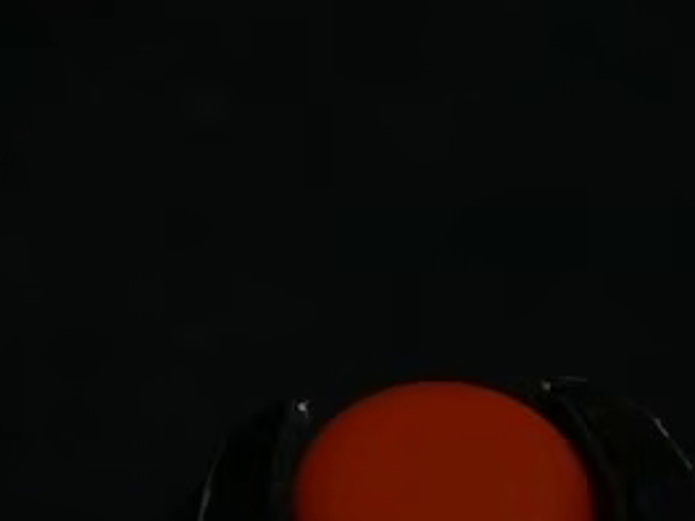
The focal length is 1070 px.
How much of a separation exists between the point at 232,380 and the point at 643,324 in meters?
0.172

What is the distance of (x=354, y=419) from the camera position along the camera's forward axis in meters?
0.090

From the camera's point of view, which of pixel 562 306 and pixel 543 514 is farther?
pixel 562 306

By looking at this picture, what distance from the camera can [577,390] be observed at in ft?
0.308

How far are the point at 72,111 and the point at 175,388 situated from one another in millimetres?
135

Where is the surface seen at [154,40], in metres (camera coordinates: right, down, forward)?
(-0.089, -0.101, 0.484)

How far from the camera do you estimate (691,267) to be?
18.09 inches

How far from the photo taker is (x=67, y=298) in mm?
435

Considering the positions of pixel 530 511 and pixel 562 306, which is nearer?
pixel 530 511

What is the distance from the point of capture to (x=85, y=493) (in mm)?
407

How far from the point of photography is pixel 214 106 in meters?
0.473

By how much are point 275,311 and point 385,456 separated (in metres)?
0.355

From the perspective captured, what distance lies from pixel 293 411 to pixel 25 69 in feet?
1.368

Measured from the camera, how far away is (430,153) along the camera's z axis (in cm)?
47.1

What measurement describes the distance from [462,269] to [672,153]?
0.377ft

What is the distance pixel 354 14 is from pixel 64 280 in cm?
18.2

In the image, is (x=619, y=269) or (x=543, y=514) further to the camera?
(x=619, y=269)

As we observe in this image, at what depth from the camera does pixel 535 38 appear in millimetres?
499

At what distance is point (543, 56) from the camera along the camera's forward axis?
0.496 m

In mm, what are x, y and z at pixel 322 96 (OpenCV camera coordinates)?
(-12, -75, 479)

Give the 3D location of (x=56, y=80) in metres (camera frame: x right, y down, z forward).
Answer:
(-0.131, -0.081, 0.472)
